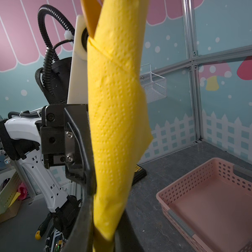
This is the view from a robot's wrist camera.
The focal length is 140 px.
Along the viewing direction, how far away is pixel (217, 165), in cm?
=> ~60.5 centimetres
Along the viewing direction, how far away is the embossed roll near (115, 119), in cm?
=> ~5.4 centimetres
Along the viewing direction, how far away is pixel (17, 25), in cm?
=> ~52.6 centimetres
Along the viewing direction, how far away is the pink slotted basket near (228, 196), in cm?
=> ~55.1 centimetres
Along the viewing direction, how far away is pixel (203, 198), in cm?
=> ~56.1 centimetres
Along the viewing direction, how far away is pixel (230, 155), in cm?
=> ~73.6 centimetres
